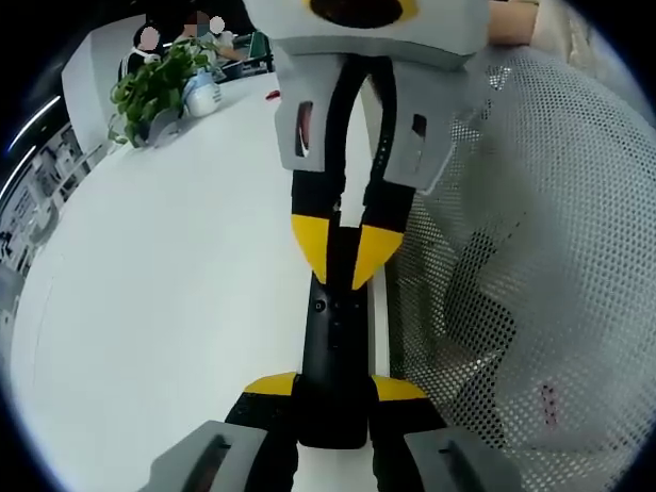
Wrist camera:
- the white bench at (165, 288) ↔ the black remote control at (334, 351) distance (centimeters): 16.0
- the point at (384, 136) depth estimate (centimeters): 9.2
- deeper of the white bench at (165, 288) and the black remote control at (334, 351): white bench
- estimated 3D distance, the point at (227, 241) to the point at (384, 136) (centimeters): 16.1
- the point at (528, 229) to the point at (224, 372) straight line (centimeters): 25.3
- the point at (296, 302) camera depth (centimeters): 15.3
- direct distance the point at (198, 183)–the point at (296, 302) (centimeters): 22.7
